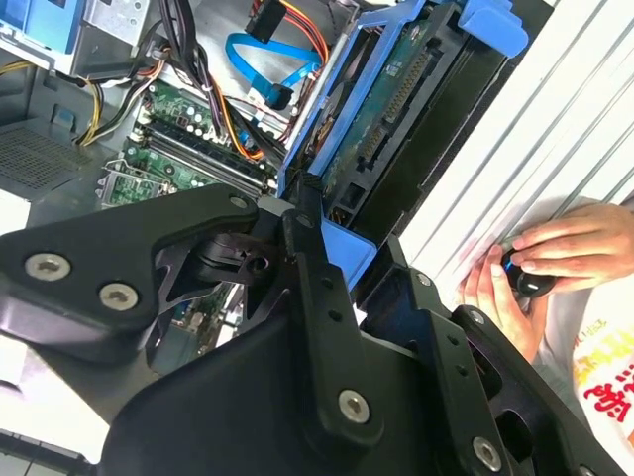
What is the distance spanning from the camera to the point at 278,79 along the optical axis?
1.335 feet

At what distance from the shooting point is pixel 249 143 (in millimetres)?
386

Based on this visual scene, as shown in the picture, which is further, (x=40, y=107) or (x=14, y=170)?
(x=40, y=107)

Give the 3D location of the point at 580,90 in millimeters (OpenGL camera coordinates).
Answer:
(282, 155, -413)

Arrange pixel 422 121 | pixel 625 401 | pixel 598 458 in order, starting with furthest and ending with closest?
pixel 625 401 → pixel 422 121 → pixel 598 458

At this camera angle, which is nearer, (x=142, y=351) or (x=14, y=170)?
(x=142, y=351)

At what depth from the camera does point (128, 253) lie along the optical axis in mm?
74

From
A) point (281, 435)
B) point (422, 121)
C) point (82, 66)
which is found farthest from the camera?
point (82, 66)

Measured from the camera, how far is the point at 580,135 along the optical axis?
0.433 meters

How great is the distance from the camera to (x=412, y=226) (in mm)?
479

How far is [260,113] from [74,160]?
0.612 ft

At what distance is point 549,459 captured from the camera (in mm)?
81

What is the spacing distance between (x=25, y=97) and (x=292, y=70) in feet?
0.912

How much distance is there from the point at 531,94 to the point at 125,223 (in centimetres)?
45.3

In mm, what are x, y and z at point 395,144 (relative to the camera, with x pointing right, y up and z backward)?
(25, 29, -123)

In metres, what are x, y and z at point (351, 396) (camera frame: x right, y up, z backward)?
(0.006, -0.026, -0.064)

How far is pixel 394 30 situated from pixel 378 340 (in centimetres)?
10.8

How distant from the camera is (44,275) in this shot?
0.061 metres

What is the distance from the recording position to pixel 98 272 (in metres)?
0.067

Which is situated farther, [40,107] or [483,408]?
[40,107]

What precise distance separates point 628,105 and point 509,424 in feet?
1.553

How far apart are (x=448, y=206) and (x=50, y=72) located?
1.482 feet

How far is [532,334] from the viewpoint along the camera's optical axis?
484 millimetres
